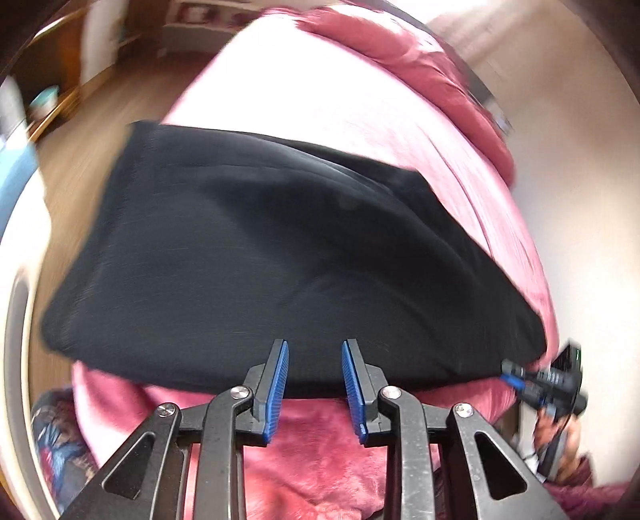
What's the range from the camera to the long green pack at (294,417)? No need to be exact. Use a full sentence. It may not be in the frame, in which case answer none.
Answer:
none
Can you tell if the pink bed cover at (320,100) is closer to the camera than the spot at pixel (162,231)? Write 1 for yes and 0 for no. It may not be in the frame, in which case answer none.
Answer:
0
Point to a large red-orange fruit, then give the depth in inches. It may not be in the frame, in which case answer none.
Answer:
none
